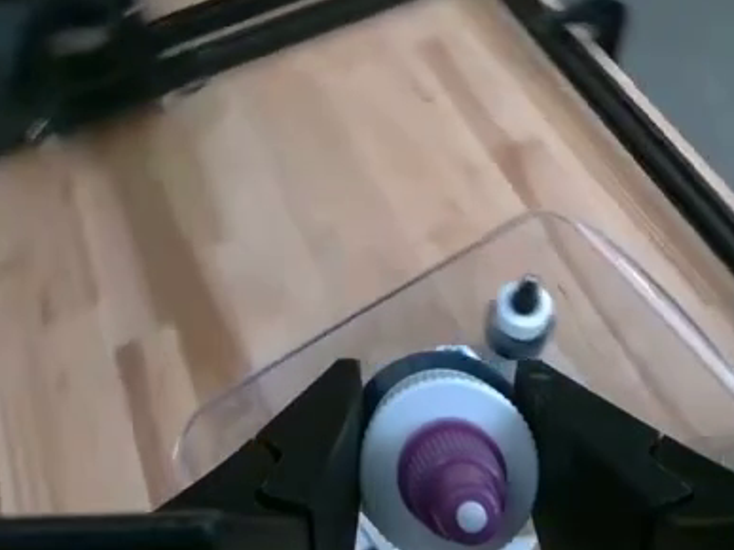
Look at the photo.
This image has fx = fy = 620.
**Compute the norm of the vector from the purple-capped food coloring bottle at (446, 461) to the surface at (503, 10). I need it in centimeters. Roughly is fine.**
55 centimeters

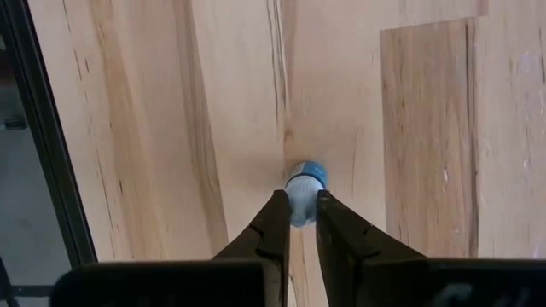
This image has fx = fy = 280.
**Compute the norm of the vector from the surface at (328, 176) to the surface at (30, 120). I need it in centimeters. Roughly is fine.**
18 centimeters

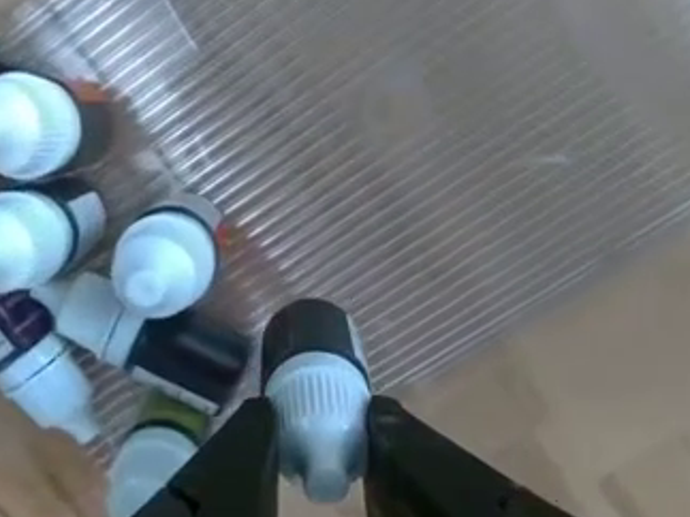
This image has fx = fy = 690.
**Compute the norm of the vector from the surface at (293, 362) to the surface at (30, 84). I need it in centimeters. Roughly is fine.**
6 centimeters

